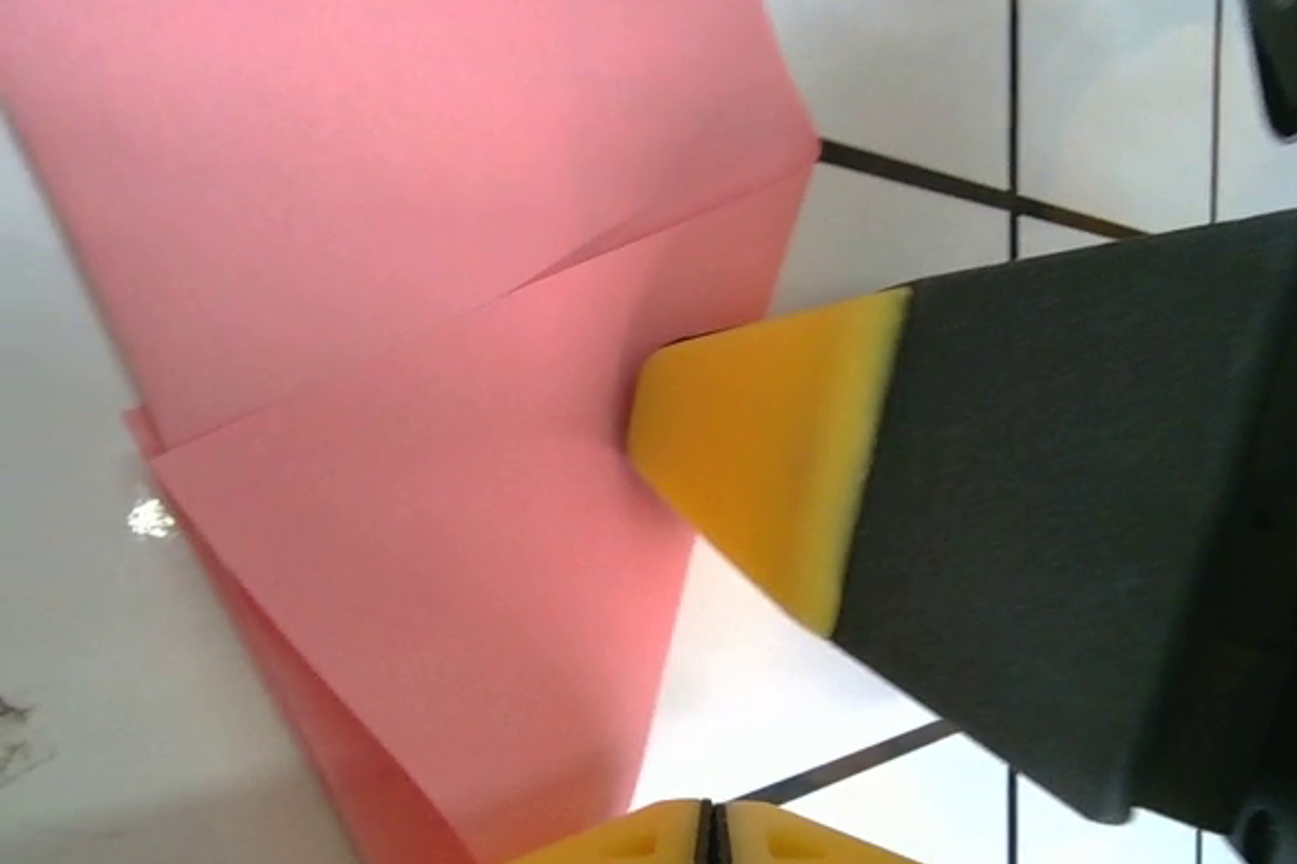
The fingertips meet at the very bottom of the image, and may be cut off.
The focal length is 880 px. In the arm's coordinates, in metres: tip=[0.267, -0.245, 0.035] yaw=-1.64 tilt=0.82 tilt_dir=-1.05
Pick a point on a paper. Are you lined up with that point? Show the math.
Paper: at (389, 228)
Where the gripper would land, going straight down: (578, 779)
Error right in the image: about -0.024 m
Error up in the image: about 0.067 m
Image right, in the arm's axes = (cos(yaw), sin(yaw)) = (cos(-1.64), sin(-1.64)) = (-0.069, -0.998)
Image up, in the arm's axes = (-sin(yaw), cos(yaw)) = (0.998, -0.069)
Move = error right * image right + error up * image up = -0.024 * (-0.069, -0.998) + 0.067 * (0.998, -0.069) = (0.069, 0.019) m
Target = tip + move = (0.267, -0.245) + (0.069, 0.019) = (0.336, -0.226) m
Length of the move = sqrt(0.069^2 + 0.019^2) = 0.072 m
Lined up (within 0.02 m)? 0.072 >= 0.02, so no
